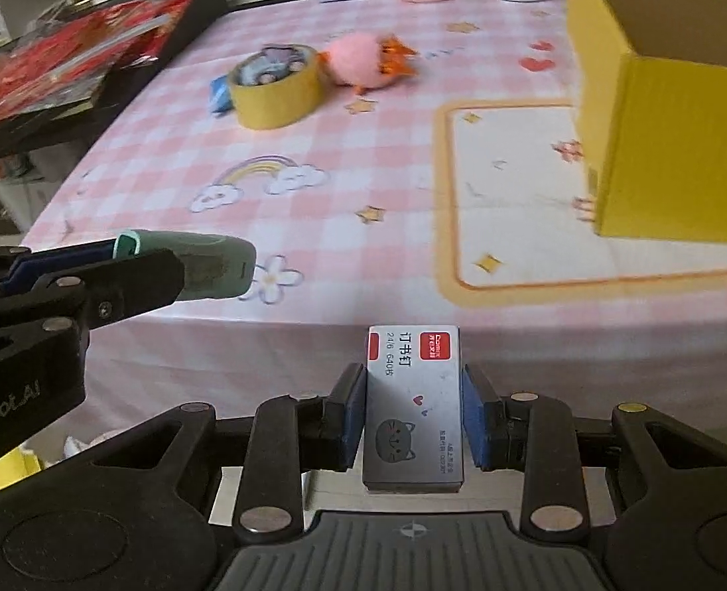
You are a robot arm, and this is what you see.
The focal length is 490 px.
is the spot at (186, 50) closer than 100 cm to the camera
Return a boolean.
true
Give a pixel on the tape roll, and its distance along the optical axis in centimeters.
(274, 96), 38 cm
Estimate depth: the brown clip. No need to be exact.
No brown clip in view, so I can't say.
